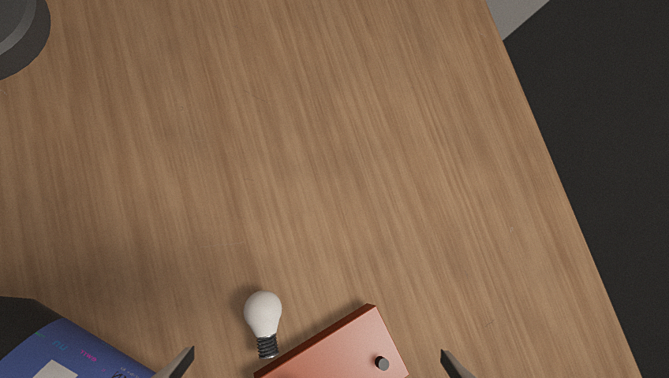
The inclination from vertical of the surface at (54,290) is 90 deg.
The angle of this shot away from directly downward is 21 deg.
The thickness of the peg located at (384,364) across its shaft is 0.7 cm.
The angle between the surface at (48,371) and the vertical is 51 deg.
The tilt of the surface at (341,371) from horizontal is 0 deg.
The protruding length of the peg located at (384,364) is 0.6 cm.
